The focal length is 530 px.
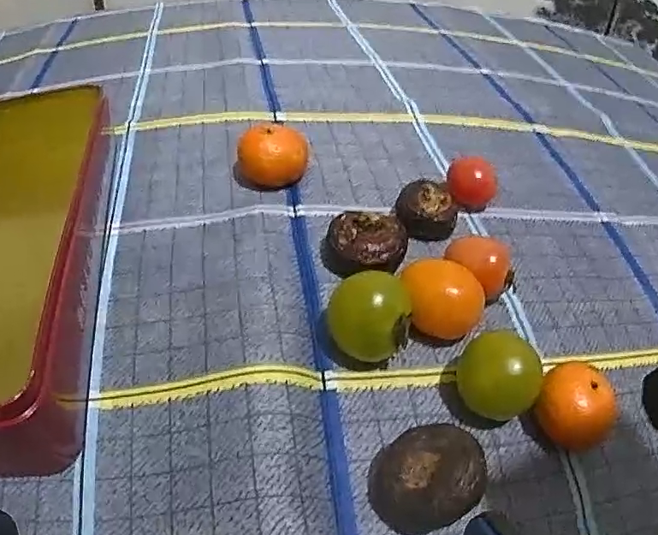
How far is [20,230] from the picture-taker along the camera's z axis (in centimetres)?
27.0

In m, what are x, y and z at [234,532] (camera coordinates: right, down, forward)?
(-0.032, 0.093, 0.165)

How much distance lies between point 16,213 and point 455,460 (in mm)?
278

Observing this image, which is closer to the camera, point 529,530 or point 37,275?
point 529,530

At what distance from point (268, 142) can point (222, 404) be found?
6.08 inches

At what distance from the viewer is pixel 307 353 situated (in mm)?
225

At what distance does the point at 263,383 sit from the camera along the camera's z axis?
21.0 centimetres

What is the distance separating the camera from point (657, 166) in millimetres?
406

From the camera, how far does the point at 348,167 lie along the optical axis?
0.33m

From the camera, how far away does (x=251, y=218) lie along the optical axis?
0.932 feet

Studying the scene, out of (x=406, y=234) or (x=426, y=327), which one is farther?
(x=406, y=234)

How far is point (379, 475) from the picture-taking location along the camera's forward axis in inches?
7.02

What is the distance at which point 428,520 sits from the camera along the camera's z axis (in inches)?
6.36

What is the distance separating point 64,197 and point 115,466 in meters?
0.18

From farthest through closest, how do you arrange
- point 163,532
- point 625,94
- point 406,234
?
point 625,94, point 406,234, point 163,532

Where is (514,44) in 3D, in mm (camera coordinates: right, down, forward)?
(230, -274, 570)

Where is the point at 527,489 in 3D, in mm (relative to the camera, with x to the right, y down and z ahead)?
(84, 85, 190)

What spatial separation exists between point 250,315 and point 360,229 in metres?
0.07

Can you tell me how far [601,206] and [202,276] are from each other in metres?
0.28

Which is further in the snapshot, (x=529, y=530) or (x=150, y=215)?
(x=150, y=215)

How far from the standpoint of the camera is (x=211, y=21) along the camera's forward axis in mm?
527

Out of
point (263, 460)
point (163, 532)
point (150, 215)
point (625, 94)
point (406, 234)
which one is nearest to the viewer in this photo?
point (163, 532)

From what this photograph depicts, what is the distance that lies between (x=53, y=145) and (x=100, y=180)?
87mm
